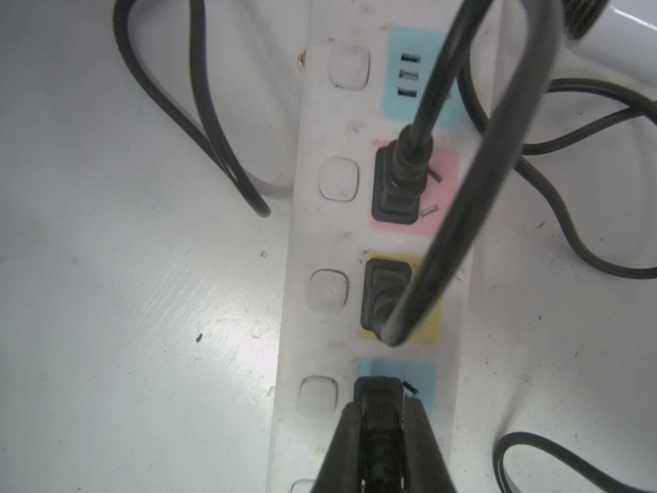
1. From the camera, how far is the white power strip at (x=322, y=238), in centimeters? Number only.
11.6
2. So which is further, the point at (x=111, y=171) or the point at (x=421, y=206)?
point at (x=111, y=171)
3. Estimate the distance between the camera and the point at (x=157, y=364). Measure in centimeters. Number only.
15.3
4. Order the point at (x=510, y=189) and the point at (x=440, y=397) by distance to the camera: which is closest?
point at (x=440, y=397)
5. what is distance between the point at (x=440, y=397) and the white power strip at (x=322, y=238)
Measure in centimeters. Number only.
8.2
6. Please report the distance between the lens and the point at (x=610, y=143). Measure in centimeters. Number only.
13.4
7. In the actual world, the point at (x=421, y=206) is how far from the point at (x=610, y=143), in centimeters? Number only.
12.5
